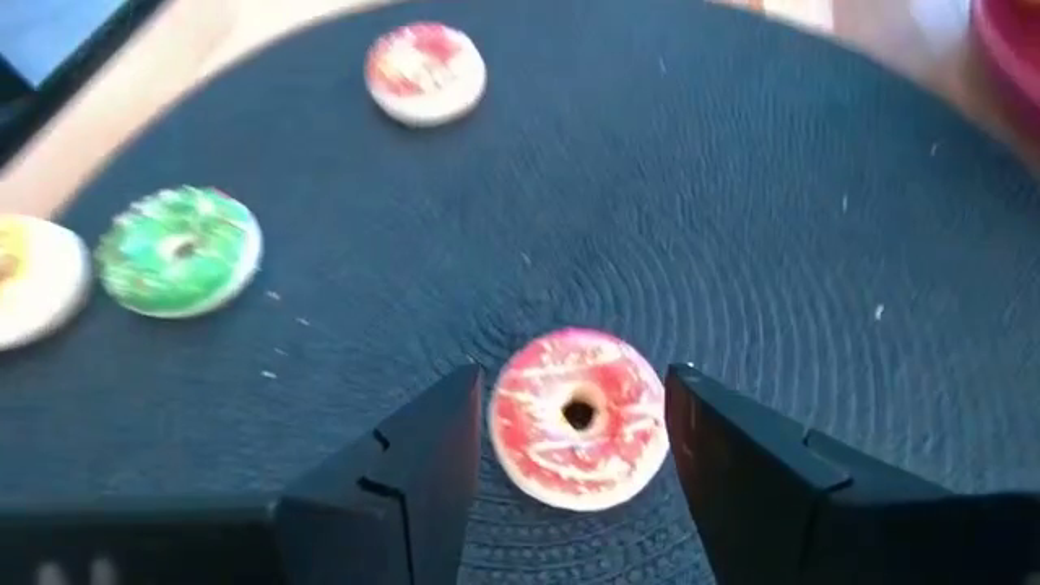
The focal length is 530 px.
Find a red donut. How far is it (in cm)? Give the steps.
Location: (576, 413)
Opposite edges: (570, 328), (585, 511)
Size in pixels = √((585 − 570)² + (511 − 328)²) = 184 px
True size ≈ 4.9 cm
Distance from the camera = focal length × true size / size in pixels = 530 × 4.9 / 184 = 14.1 cm
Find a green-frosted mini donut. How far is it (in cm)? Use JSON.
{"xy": [179, 251], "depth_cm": 18.3}
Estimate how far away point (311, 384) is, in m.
0.169
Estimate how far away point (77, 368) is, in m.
0.177
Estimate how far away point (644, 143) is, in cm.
21.5
